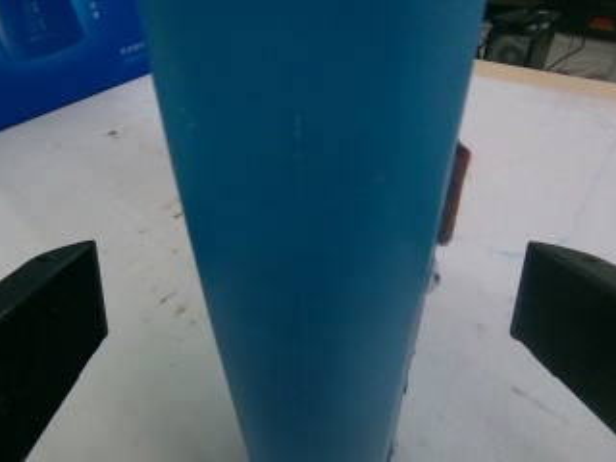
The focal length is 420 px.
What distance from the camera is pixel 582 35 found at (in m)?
1.37

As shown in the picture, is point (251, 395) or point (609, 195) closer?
point (251, 395)

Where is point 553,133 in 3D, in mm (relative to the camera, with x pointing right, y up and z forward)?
(159, 64, 288)

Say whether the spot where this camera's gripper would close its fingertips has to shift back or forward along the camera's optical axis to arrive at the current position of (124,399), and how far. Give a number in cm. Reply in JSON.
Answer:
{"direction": "forward", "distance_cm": 3.8}

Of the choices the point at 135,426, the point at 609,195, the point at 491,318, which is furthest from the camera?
the point at 609,195

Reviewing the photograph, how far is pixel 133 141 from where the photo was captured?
30.1cm

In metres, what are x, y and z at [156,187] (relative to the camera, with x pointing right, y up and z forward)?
(-0.095, 0.027, 0.255)

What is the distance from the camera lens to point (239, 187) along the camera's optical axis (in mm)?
54

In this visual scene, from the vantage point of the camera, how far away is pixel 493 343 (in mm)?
169

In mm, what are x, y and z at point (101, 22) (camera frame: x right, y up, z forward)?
(-181, 183, 349)

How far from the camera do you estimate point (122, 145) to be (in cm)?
29.8

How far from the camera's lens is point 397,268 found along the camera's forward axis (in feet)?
0.21

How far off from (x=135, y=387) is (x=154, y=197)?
0.13m

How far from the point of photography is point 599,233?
21.5cm

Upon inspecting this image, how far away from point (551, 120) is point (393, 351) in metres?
0.29

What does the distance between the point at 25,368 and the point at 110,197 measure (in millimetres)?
205

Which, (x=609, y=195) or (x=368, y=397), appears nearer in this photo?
(x=368, y=397)

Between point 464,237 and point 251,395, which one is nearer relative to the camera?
point 251,395

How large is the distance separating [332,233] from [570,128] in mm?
299

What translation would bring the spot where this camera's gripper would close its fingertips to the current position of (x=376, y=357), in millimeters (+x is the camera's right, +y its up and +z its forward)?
(14, -16, -37)

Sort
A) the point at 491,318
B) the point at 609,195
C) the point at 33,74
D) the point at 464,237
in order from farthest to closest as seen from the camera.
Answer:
1. the point at 33,74
2. the point at 609,195
3. the point at 464,237
4. the point at 491,318

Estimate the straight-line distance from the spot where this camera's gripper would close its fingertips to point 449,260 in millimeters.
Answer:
113

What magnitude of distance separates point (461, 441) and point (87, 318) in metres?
0.12

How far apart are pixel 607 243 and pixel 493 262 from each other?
0.06 m

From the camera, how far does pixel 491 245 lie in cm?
21.0

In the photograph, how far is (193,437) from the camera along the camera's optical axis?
5.54 inches

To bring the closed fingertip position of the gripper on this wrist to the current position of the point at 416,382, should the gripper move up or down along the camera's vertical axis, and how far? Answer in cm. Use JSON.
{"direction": "down", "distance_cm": 4.9}
